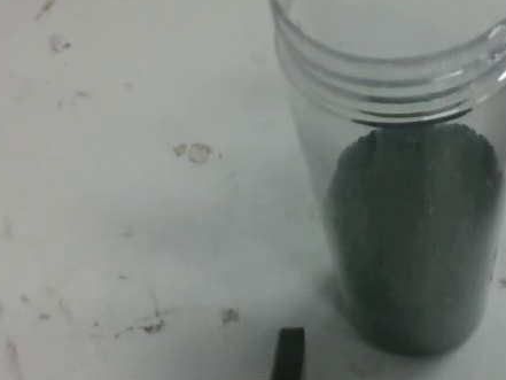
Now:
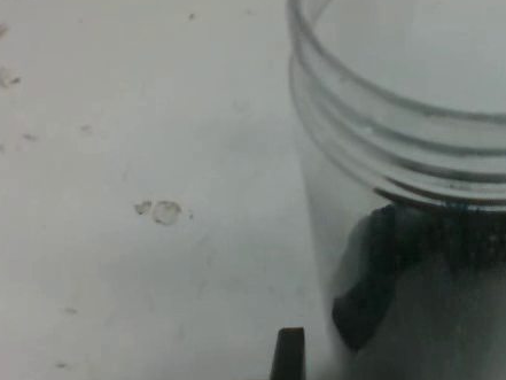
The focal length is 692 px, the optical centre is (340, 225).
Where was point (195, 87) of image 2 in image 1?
[218, 44]
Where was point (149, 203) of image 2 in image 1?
[185, 146]
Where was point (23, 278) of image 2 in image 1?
[86, 210]
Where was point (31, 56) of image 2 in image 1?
[77, 23]
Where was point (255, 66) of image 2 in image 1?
[269, 22]
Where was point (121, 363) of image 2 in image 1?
[169, 274]
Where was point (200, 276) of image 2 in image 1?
[229, 204]
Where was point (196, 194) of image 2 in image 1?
[223, 137]
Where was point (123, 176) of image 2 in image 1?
[161, 124]
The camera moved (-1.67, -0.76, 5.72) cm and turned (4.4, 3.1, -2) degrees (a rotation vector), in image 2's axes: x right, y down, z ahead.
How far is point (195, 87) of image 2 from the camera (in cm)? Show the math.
Match in image 1: (218, 44)
Lens distortion: small
Corrected for the turn = (218, 44) rotated by (-4.4, -3.1, 2) degrees = (187, 93)
Shift in x = 187 − 195 = -8 px, too small to triangulate
Estimated depth ≈ 34.7 cm
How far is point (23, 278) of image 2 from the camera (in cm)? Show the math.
Match in image 1: (86, 210)
Lens distortion: small
Corrected for the turn = (86, 210) rotated by (-4.4, -3.1, 2) degrees = (42, 254)
Shift in y = 254 − 278 = -24 px
Pixels from centre = 254 − 225 = 29 px
Depth = (focal length × move down − pixels from centre × move ahead) / shift = (692 × (-0.76) − 29 × 5.72) / (-24) = (-525.92 − 165.88) / (-24) = -691.8 / (-24) = 28.8 cm
